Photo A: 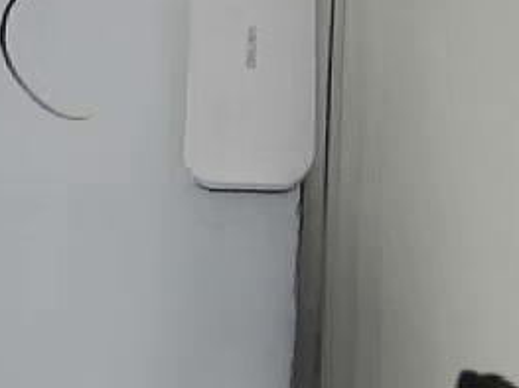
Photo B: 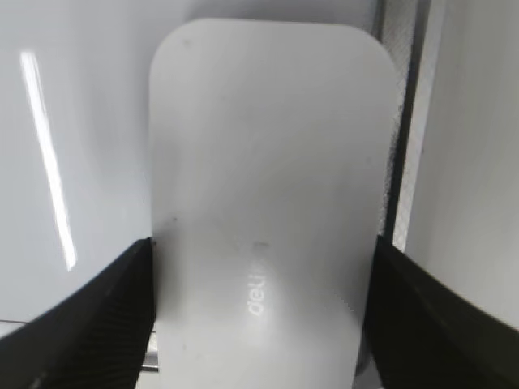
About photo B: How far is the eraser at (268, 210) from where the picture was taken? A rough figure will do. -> 11 cm
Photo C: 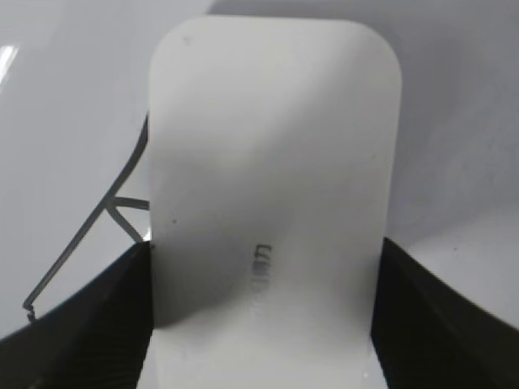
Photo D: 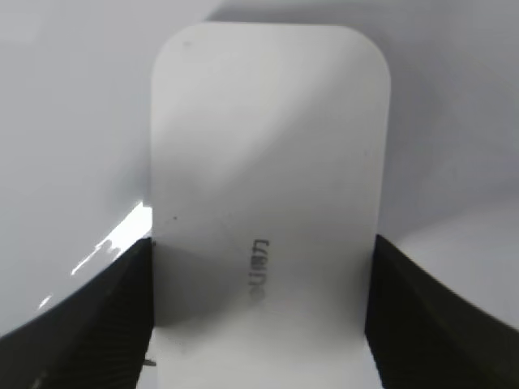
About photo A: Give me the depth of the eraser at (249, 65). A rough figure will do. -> 49 cm
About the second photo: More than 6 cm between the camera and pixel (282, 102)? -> yep
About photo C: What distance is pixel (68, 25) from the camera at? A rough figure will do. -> 13 cm
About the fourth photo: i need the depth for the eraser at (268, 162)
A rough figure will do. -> 11 cm
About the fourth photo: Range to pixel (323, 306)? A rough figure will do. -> 12 cm
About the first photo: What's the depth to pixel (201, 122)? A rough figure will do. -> 48 cm
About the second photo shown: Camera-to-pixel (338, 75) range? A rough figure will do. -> 10 cm
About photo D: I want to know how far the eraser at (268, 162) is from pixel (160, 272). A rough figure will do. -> 4 cm
